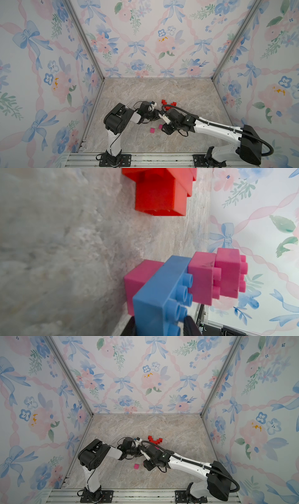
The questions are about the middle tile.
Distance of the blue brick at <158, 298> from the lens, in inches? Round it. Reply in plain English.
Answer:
The blue brick at <158, 298> sits 3 inches from the camera.
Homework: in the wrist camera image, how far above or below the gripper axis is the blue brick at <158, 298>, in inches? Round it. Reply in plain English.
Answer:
Aligning the fingers with the blue brick at <158, 298>, as seen in the wrist camera, takes a vertical move of 1 inch up.
